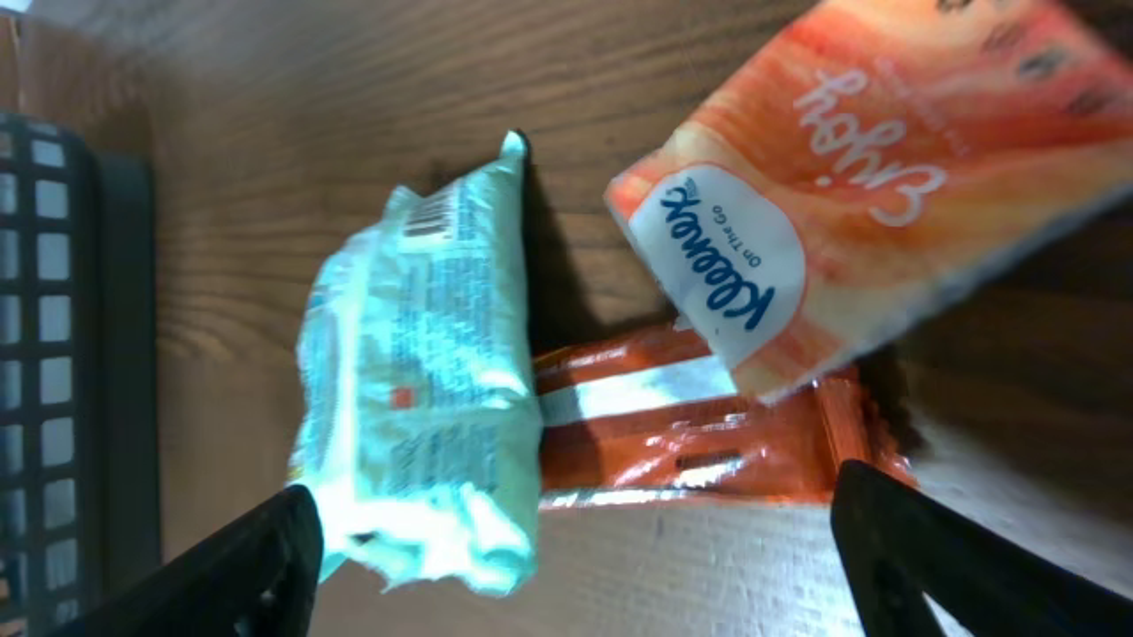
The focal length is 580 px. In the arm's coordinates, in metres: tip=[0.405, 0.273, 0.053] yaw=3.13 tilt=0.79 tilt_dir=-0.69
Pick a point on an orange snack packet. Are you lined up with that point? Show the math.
Orange snack packet: at (655, 436)
Spot straight below the gripper: (673, 480)
Error right in the picture ≈ -0.005 m
Error up in the picture ≈ 0.009 m
Picture right, in the arm's axes = (cos(yaw), sin(yaw)) = (cos(3.13), sin(3.13)) = (-1.000, 0.012)
Picture up, in the arm's axes = (-sin(yaw), cos(yaw)) = (-0.012, -1.000)
Move = error right · picture right + error up · picture up = -0.005 · (-1.000, 0.012) + 0.009 · (-0.012, -1.000) = (0.005, -0.009) m
Goal = tip + move = (0.405, 0.273) + (0.005, -0.009) = (0.410, 0.264) m
Length of the move = √(0.005² + (-0.009)²) = 0.010 m
Lined up (within 0.02 m)? 0.010 < 0.02, so yes
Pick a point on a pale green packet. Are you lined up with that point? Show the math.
Pale green packet: at (415, 459)
Spot straight below the gripper: (673, 480)
Error right in the picture ≈ -0.051 m
Error up in the picture ≈ 0.002 m
Picture right, in the arm's axes = (cos(yaw), sin(yaw)) = (cos(3.13), sin(3.13)) = (-1.000, 0.012)
Picture up, in the arm's axes = (-sin(yaw), cos(yaw)) = (-0.012, -1.000)
Move = error right · picture right + error up · picture up = -0.051 · (-1.000, 0.012) + 0.002 · (-0.012, -1.000) = (0.051, -0.003) m
Goal = tip + move = (0.405, 0.273) + (0.051, -0.003) = (0.456, 0.270) m
Length of the move = √(0.051² + (-0.003)²) = 0.051 m
Lined up (within 0.02 m)? 0.051 ≥ 0.02, so no
